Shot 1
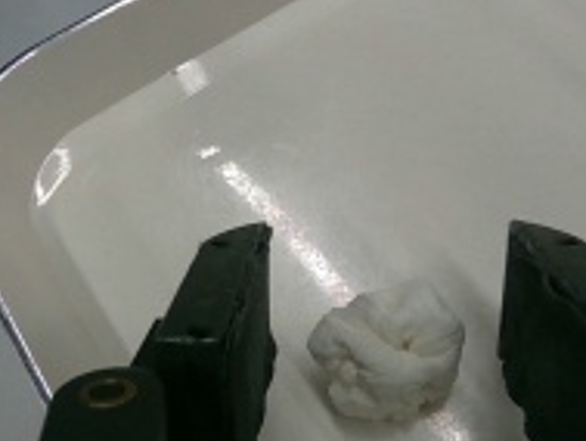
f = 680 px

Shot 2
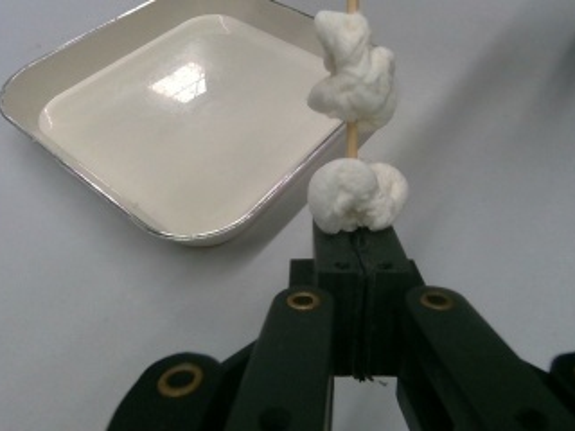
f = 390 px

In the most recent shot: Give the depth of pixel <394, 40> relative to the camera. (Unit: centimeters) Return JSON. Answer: {"estimate_cm": 24.1}
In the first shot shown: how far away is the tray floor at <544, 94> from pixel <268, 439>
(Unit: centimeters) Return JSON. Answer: {"estimate_cm": 9.0}
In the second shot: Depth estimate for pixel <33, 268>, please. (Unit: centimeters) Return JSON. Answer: {"estimate_cm": 15.9}
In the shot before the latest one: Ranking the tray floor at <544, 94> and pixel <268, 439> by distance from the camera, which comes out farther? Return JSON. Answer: {"estimate": "tray floor at <544, 94>"}
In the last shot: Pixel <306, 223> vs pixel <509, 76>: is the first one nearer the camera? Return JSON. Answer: {"estimate": true}
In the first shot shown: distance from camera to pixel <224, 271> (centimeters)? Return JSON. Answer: {"estimate_cm": 8.4}
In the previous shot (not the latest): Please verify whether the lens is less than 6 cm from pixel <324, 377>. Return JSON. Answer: {"estimate": false}
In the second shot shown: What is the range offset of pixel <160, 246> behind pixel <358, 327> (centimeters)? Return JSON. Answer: {"estimate_cm": 8.1}
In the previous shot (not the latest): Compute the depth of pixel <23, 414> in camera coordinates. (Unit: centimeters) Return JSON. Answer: {"estimate_cm": 12.1}
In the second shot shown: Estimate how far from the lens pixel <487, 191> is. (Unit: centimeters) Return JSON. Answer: {"estimate_cm": 17.2}
